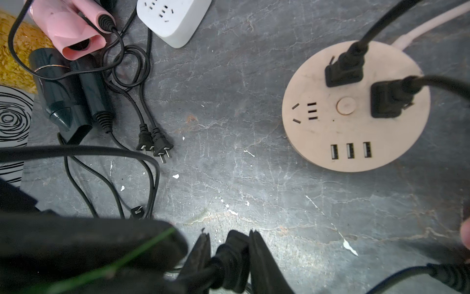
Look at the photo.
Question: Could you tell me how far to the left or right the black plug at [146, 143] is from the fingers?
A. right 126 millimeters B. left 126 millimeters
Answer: B

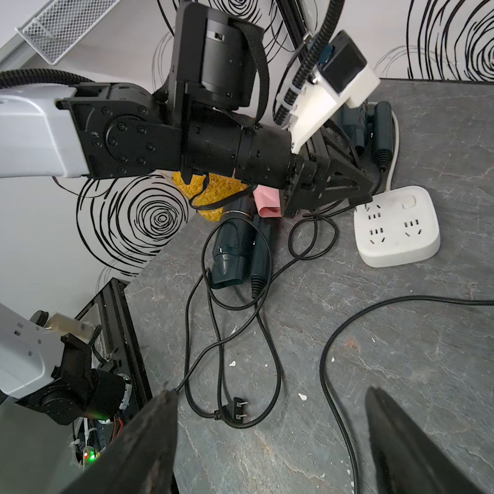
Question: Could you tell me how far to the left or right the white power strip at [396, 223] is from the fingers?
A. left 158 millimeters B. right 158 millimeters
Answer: B

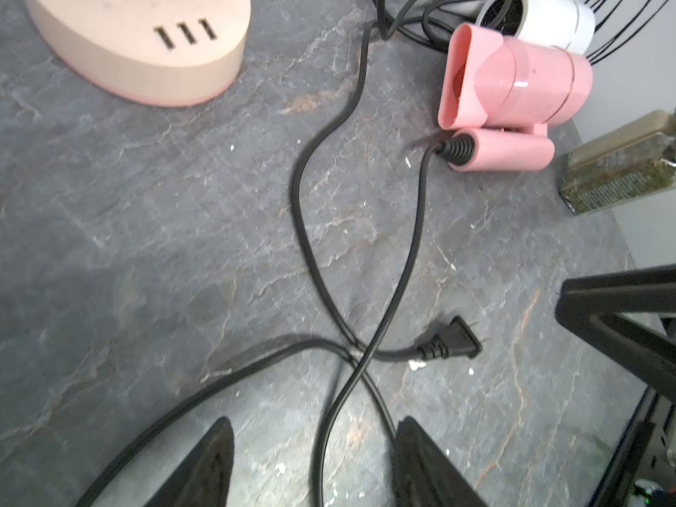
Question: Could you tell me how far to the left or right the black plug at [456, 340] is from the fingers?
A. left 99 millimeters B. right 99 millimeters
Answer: B

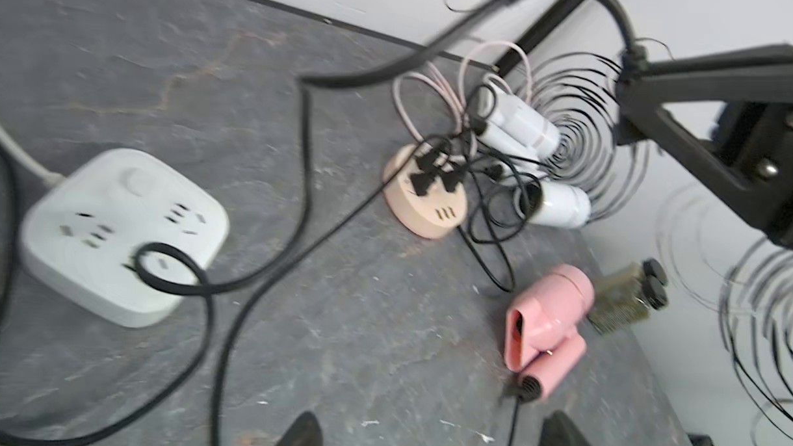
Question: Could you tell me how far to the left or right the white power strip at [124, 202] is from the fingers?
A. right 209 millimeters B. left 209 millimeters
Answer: B

